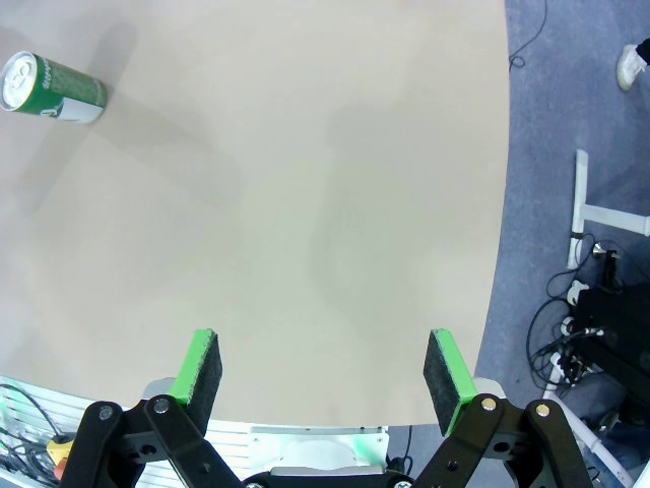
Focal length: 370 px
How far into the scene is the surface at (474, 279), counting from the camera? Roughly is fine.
Around 40 cm.
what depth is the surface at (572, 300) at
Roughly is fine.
Around 136 cm.
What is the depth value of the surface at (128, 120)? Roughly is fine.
Around 34 cm.
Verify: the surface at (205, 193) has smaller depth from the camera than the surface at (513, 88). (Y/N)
Y.
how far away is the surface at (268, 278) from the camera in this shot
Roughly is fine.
Around 39 cm.
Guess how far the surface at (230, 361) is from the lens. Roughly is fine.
Around 40 cm.
